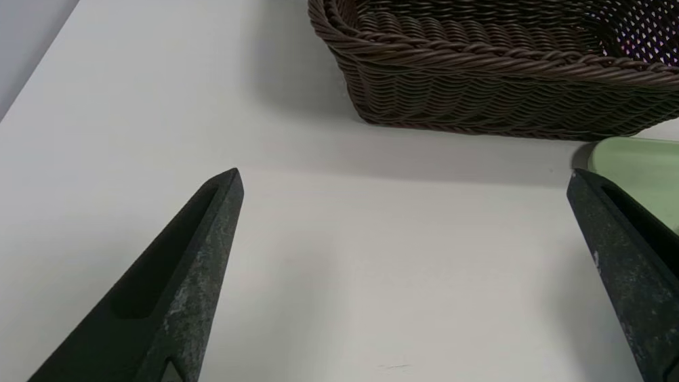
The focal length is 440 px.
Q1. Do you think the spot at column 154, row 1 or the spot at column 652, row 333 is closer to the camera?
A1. The spot at column 652, row 333.

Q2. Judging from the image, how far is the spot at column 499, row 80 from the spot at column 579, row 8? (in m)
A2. Around 0.208 metres.

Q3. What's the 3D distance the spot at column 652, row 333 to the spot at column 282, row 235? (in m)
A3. Around 0.225 metres.

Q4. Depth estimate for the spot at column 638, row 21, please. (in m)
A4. Around 0.354 metres.

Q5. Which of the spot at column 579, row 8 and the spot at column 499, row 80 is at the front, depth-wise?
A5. The spot at column 499, row 80.

